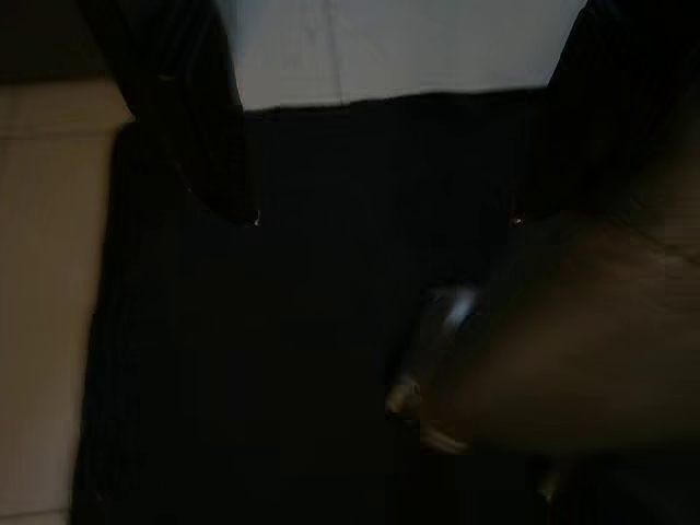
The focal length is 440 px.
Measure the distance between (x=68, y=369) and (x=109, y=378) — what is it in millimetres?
55

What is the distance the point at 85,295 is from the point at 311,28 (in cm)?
60.5

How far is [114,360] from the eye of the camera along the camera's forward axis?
0.560 meters

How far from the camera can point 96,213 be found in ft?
2.113

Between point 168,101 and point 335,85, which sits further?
point 335,85

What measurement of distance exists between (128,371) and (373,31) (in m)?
0.713

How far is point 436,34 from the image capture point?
0.830 metres

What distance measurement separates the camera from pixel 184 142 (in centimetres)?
7.8

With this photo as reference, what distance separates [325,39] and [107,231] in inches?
20.09

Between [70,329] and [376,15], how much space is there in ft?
2.450

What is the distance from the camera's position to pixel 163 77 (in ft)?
0.220

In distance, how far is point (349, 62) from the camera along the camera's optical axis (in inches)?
31.41

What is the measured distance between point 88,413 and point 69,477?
0.070 metres

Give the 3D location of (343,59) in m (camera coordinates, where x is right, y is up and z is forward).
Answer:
(-0.013, 0.383, 0.800)

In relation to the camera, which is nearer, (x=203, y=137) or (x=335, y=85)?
(x=203, y=137)

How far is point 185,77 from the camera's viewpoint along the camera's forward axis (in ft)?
0.225

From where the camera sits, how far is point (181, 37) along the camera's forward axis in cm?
6.9

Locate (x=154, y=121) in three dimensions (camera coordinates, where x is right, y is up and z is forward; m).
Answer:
(-0.033, 0.025, 0.075)

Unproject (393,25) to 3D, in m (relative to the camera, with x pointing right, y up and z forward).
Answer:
(0.079, 0.462, 0.831)

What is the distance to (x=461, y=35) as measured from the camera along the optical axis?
83.1 centimetres
